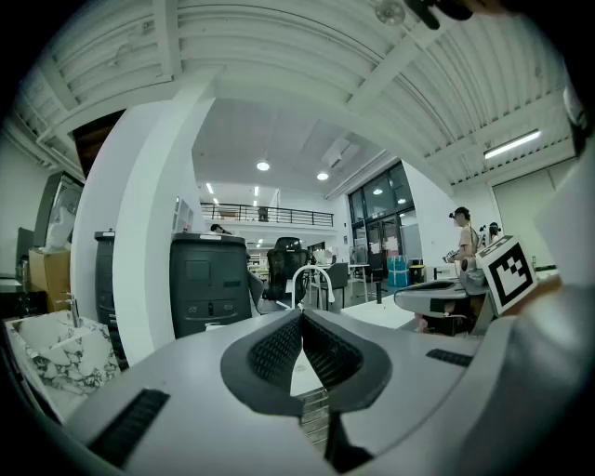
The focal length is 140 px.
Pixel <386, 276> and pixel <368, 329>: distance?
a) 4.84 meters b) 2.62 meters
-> a
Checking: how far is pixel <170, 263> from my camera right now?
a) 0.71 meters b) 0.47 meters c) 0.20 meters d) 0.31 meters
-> a
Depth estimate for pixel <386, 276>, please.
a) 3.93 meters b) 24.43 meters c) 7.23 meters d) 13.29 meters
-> a
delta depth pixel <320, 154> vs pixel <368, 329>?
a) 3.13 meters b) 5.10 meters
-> b
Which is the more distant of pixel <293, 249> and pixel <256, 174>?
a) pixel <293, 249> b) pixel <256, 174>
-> b
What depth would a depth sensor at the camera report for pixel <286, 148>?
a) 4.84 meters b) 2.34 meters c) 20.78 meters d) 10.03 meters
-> a
